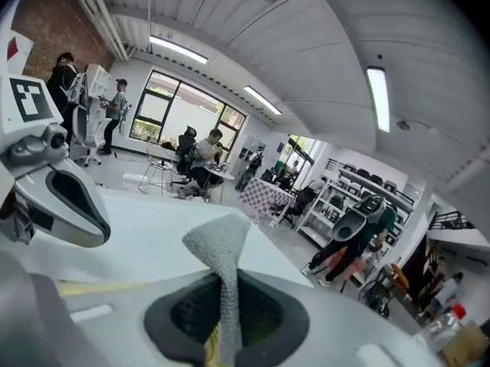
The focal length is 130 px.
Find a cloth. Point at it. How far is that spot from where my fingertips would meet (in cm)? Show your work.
Where the fingertips would meet: at (221, 265), depth ≈ 10.7 cm
Cloth: at (259, 194), depth ≈ 243.6 cm
Ahead = object depth - fingertip depth = 243.6 - 10.7 = 232.9 cm
Right of the fingertips ≈ 56.9 cm
Down from the fingertips ≈ -22.2 cm
Distance = √(ahead² + right² + down²) = √(232.9² + 56.9² + (-22.2)²) = 240.8 cm
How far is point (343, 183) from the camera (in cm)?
258.3
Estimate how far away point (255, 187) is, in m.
2.543
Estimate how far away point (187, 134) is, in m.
2.303
